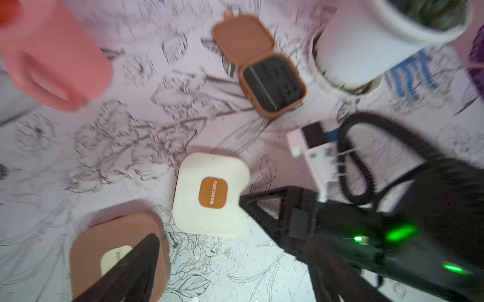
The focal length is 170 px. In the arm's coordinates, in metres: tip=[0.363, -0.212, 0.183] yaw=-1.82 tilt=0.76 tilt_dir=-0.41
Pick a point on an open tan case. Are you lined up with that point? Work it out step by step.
Open tan case: at (272, 83)
Where the gripper would land if it went straight down: (216, 216)
Gap right in the image ≈ 0.097 m
Gap up in the image ≈ 0.218 m
Image right, in the arm's axes = (cos(yaw), sin(yaw)) = (cos(-1.82), sin(-1.82)) = (-0.247, -0.969)
Image up, in the arm's axes = (-sin(yaw), cos(yaw)) = (0.969, -0.247)
Move = gap right × image right + gap up × image up = 0.097 × (-0.247, -0.969) + 0.218 × (0.969, -0.247) = (0.187, -0.148) m
Target = tip + move = (0.363, -0.212) + (0.187, -0.148) = (0.550, -0.360) m
Length of the move = √(0.187² + (-0.148)²) = 0.238 m
Lined up (within 0.02 m)? 0.238 ≥ 0.02, so no
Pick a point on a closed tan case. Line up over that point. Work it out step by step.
Closed tan case: at (86, 251)
Where the gripper would land if it went straight down: (216, 216)
Gap right in the image ≈ -0.161 m
Gap up in the image ≈ -0.034 m
Image right, in the arm's axes = (cos(yaw), sin(yaw)) = (cos(-1.82), sin(-1.82)) = (-0.247, -0.969)
Image up, in the arm's axes = (-sin(yaw), cos(yaw)) = (0.969, -0.247)
Move = gap right × image right + gap up × image up = -0.161 × (-0.247, -0.969) + (-0.034) × (0.969, -0.247) = (0.007, 0.164) m
Target = tip + move = (0.363, -0.212) + (0.007, 0.164) = (0.370, -0.048) m
Length of the move = √(0.007² + 0.164²) = 0.164 m
Lined up to begin with (within 0.02 m)? 0.164 ≥ 0.02, so no
